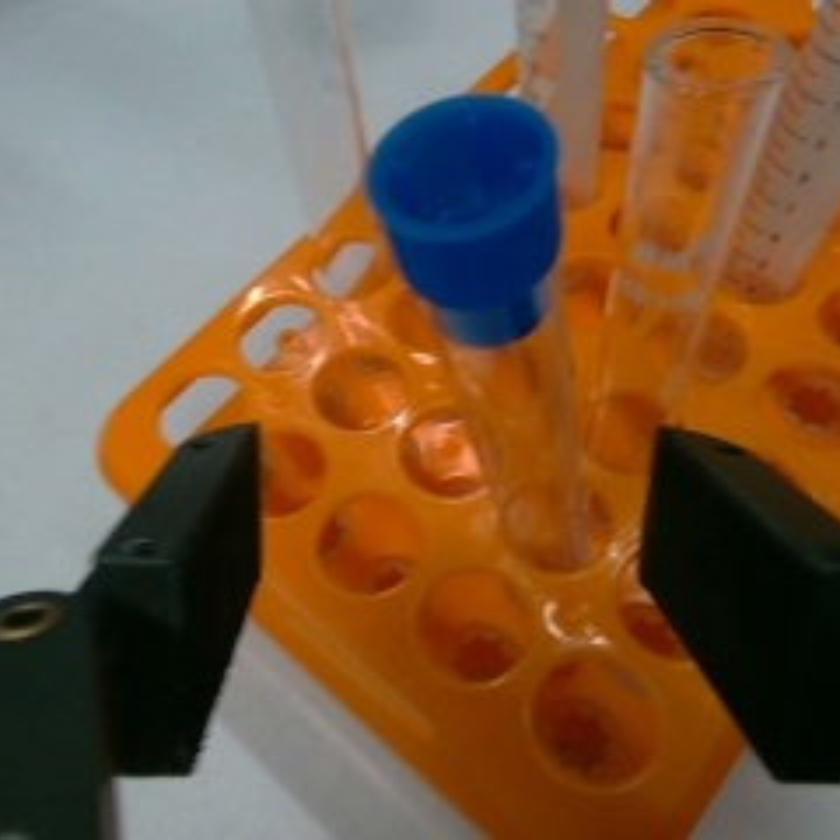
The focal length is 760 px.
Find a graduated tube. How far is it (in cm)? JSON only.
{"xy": [715, 57], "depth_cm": 8.5}
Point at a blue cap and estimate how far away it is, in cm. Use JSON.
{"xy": [463, 183], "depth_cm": 6.7}
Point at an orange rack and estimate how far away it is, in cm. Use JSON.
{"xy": [509, 666], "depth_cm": 12.1}
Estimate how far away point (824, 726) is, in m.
0.067
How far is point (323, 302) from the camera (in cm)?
15.8
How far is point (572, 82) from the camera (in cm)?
13.9
